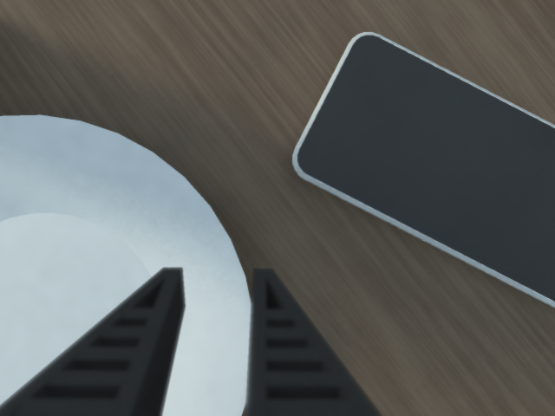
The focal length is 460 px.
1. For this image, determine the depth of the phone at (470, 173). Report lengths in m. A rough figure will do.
0.20 metres
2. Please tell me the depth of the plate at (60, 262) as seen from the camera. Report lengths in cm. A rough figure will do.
20 centimetres
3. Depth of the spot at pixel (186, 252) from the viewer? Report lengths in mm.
194 millimetres
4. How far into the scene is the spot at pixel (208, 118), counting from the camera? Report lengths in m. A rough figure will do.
0.21 metres
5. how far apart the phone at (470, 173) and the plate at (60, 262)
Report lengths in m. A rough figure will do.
0.19 metres
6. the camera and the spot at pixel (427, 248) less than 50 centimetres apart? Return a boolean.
true
